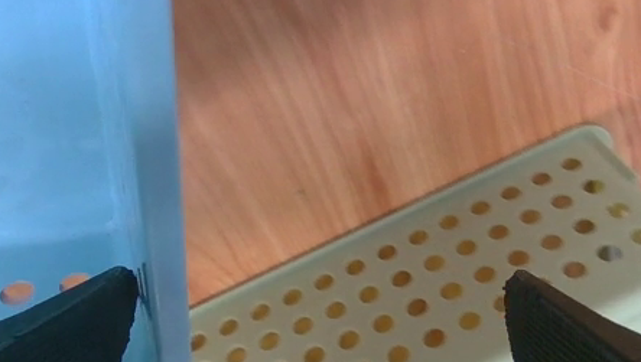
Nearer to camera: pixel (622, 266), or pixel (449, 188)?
Pixel (622, 266).
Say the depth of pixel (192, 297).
27 cm.
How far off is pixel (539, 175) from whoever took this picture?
27 cm.
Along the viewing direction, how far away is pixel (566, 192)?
26 cm.
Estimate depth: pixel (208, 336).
26 cm.
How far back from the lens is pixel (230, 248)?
26 cm.
